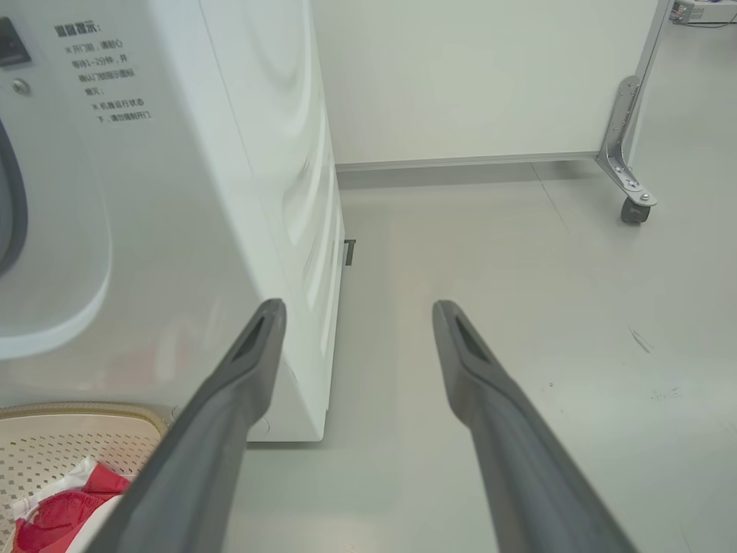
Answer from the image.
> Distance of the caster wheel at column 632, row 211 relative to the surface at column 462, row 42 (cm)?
45.5 cm.
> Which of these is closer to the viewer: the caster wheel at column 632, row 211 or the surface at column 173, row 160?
The surface at column 173, row 160.
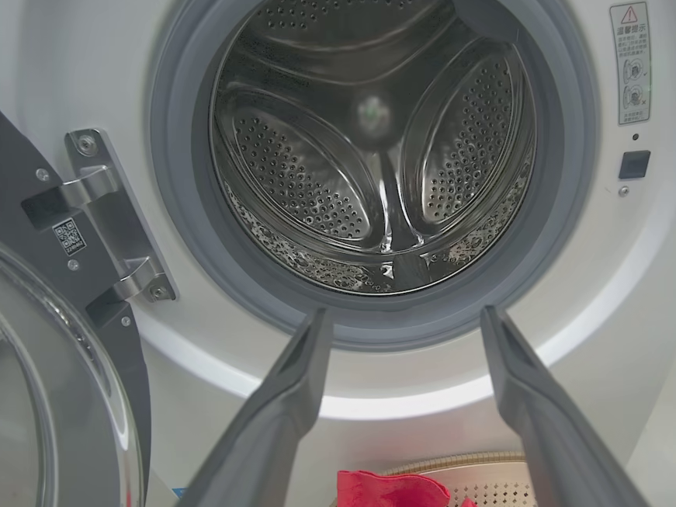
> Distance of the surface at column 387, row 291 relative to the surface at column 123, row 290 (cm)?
22.1 cm.
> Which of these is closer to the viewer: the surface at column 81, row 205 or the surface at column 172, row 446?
The surface at column 81, row 205.
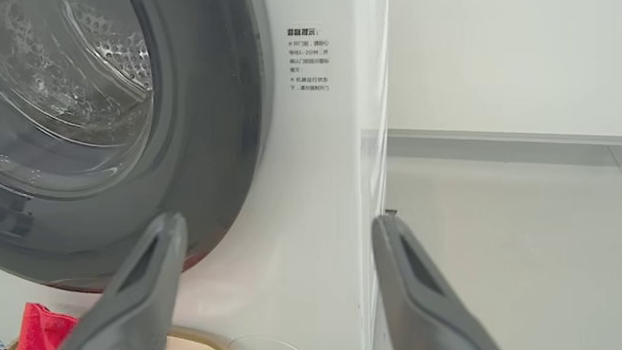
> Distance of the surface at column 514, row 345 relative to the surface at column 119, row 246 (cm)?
53.1 cm.
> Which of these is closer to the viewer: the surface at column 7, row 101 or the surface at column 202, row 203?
The surface at column 202, row 203.
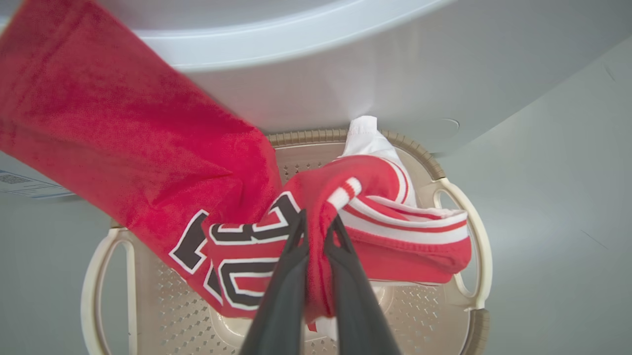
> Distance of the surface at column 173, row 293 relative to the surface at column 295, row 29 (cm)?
25.8 cm.
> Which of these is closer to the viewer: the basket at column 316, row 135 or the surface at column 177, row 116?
The surface at column 177, row 116.
